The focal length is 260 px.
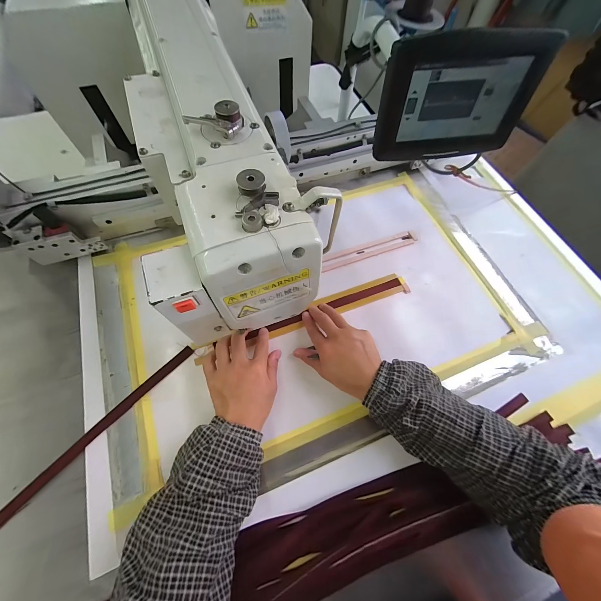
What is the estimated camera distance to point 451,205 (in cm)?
62.5

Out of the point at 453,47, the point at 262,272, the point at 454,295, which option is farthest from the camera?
the point at 454,295

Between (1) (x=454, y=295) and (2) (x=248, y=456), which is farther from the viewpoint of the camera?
(1) (x=454, y=295)

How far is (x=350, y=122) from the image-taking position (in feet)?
1.740

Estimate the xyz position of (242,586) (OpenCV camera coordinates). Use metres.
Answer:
(-0.067, 0.331, 0.303)

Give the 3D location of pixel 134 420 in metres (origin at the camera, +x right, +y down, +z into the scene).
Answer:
(-0.246, 0.178, 0.389)

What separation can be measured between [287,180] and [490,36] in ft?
0.976

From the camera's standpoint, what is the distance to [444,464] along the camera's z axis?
1.092ft

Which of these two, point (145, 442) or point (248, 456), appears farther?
point (145, 442)

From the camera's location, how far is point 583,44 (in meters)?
1.099

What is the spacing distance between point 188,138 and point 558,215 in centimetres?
168.0

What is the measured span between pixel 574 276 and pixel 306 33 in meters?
0.743

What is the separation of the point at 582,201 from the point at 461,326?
1192 millimetres

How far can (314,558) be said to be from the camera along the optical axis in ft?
1.041

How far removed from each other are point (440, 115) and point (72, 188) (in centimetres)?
56.6

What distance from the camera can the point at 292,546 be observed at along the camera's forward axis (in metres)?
0.322

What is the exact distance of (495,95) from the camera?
348mm

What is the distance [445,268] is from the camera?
52.3cm

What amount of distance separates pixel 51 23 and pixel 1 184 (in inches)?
12.78

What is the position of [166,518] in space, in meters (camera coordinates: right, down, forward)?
(-0.151, 0.245, 0.294)

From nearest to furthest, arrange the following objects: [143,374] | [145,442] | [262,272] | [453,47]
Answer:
[262,272] → [453,47] → [145,442] → [143,374]

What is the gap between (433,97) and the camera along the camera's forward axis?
1.117 ft

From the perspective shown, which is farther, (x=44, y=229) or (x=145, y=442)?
(x=44, y=229)
